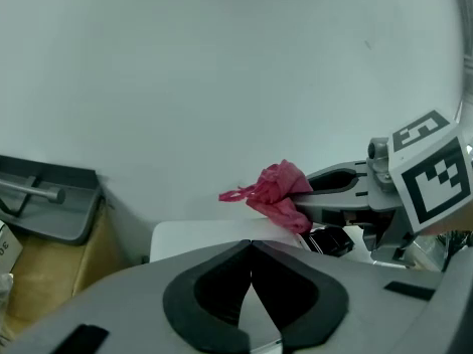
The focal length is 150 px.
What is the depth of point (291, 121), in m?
0.242
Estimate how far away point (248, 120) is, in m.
0.218
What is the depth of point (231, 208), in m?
0.295
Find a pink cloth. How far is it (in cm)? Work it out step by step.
Position in the image: (273, 191)
Edge pixels: (263, 214), (287, 161)
Apparent size = sqrt((287 - 263)^2 + (214 - 161)^2) = 58 px
Actual size ≈ 6.7 cm
Distance = focal length * actual size / apparent size = 150 * 6.7 / 58 = 17.3 cm
